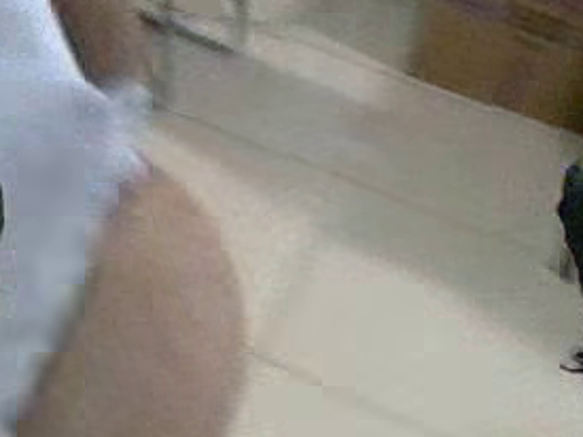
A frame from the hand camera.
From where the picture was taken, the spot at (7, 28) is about 70.3 cm away.
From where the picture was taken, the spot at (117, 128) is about 55.5 cm away.
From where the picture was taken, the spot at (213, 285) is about 80.3 cm away.
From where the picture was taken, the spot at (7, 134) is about 53.3 cm away.
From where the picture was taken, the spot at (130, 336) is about 69.9 cm away.
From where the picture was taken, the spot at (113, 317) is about 70.4 cm away.
